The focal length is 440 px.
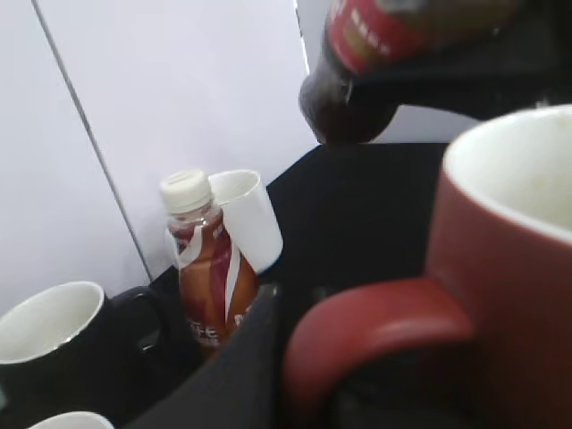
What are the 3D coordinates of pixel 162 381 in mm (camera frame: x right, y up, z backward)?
(-93, -137, -333)

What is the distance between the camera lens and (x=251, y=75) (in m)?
0.585

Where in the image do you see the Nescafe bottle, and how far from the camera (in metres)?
[206,259], 0.285 metres

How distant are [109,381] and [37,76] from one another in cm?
24.9

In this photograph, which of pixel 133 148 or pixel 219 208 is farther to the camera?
pixel 133 148

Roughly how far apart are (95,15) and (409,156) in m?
0.412

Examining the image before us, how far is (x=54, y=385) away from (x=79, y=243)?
0.155 m

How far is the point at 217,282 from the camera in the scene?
0.948ft

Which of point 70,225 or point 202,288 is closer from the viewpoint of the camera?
point 202,288

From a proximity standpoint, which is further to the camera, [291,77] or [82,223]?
[291,77]

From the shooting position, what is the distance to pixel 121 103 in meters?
0.429

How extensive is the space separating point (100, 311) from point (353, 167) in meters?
0.401

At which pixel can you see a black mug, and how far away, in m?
[54, 335], 0.327 m

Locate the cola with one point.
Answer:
(393, 49)

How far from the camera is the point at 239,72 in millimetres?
566

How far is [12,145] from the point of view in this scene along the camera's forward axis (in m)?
0.352

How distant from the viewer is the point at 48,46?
371mm

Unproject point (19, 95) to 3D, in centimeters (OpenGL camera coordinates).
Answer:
(-21.3, 8.3, -35.4)

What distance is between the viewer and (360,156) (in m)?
0.643

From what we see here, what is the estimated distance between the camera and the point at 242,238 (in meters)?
0.418
